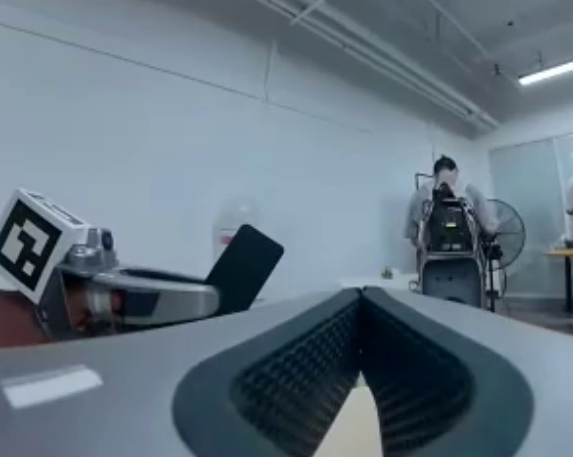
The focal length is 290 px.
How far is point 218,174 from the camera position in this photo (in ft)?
7.006

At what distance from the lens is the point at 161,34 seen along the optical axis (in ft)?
6.113

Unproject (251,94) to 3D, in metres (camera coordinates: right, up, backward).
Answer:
(-0.318, 1.043, -2.241)

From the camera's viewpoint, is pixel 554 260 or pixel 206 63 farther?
pixel 554 260

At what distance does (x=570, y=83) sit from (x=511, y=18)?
5.026 feet

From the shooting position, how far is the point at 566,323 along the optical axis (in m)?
2.350

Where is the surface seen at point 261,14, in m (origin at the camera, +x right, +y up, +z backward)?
(-0.323, 1.845, -2.220)

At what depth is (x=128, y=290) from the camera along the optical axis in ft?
0.775

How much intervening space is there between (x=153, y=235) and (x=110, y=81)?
1.031 metres

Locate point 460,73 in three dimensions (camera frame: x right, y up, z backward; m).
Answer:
(2.625, 2.325, -3.558)

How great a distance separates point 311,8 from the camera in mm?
1784

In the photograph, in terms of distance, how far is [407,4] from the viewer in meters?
2.606

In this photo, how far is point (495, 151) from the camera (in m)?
3.924

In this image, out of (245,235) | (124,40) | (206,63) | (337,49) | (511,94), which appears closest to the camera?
(245,235)

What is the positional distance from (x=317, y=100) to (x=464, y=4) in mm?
2307

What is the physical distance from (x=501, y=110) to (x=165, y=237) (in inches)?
197.43

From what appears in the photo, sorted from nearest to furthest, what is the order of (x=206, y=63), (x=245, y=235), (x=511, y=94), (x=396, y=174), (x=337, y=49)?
(x=245, y=235), (x=206, y=63), (x=337, y=49), (x=396, y=174), (x=511, y=94)

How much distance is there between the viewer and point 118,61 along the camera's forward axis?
1.754 metres

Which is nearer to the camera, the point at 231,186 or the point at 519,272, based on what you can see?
the point at 231,186

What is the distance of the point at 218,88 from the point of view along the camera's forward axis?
210.7cm

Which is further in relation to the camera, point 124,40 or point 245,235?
point 124,40

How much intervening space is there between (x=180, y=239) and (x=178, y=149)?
59.3 centimetres

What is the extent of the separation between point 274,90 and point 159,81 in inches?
36.34
